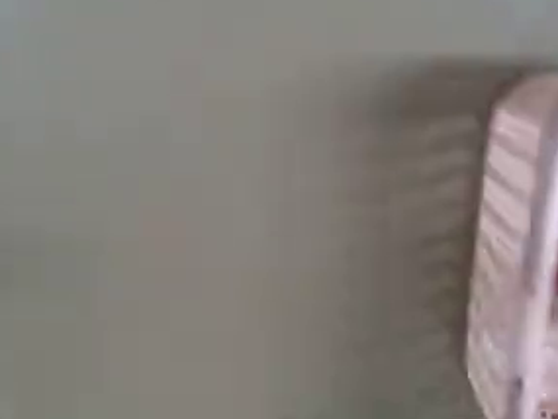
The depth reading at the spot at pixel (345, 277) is 21.0 inches.
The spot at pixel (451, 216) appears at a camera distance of 20.7 inches.
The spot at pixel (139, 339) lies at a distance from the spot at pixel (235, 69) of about 7.9 inches.
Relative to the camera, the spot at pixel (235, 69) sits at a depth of 19.5 inches.
